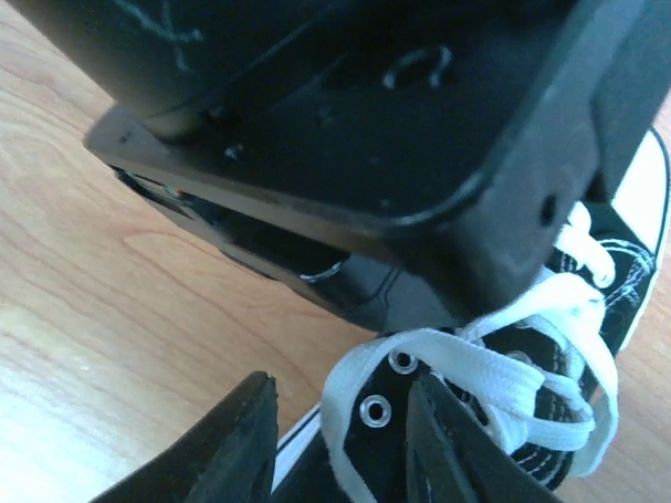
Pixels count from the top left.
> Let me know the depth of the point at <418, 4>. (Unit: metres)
0.046 m
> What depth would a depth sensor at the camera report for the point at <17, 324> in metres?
0.138 m
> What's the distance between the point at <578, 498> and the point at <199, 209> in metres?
0.188 m
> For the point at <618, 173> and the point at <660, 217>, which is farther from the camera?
the point at <660, 217>
